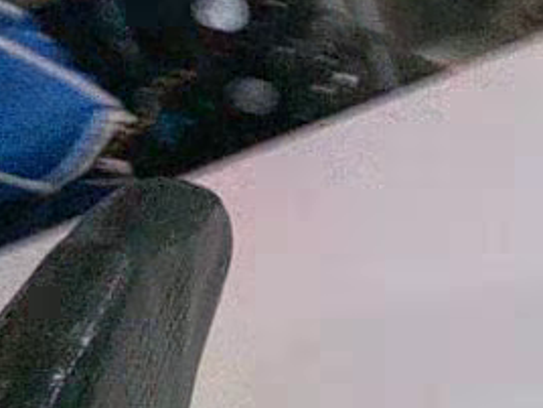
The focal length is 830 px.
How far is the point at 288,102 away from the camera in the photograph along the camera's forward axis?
942 millimetres

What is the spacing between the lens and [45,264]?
3.24 inches

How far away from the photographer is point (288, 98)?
3.081 ft

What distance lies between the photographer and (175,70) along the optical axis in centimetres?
96.8

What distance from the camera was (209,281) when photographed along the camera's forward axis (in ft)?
0.332

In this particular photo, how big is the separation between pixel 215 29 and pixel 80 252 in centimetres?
87.8

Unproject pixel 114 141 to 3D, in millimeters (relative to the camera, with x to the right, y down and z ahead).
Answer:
(-145, -60, 806)

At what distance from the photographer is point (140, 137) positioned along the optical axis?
856 millimetres

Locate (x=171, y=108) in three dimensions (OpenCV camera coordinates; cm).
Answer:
(-10.9, -10.8, 95.1)

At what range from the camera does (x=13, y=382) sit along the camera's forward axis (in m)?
0.067

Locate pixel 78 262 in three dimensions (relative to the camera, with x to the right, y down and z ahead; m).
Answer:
(-0.017, 0.005, 0.080)

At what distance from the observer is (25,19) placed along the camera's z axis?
85.0 cm

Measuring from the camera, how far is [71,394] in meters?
0.067
